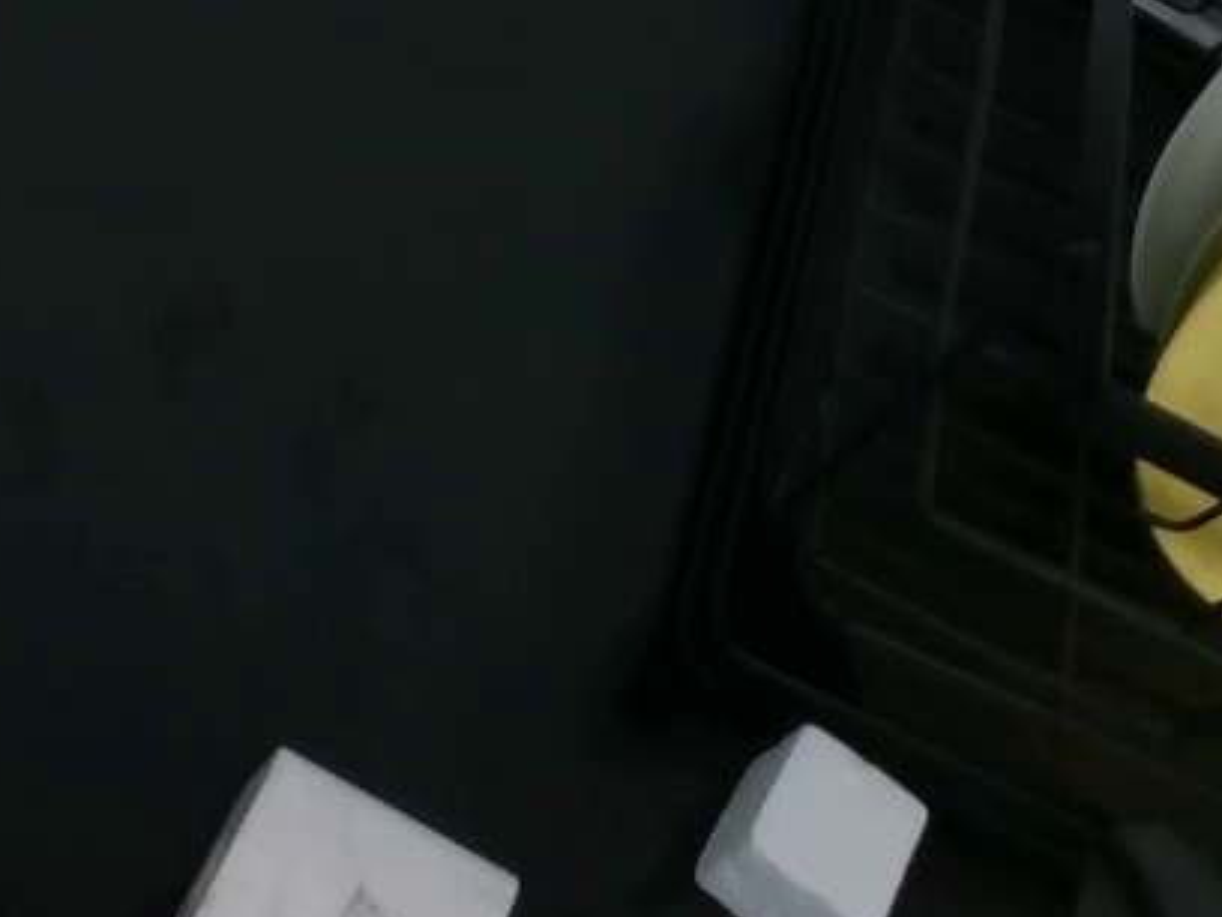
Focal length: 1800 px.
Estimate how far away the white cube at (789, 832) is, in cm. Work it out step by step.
Physical size ≈ 4.0 cm
Edges: (734, 796), (891, 901)
Apparent size = √((891 − 734)² + (901 − 796)²) = 189 px
Distance from the camera = focal length × physical size ÷ apparent size = 1800 × 4.0 ÷ 189 = 38.1 cm
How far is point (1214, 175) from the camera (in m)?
0.452
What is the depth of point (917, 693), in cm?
42.1
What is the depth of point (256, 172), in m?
0.452
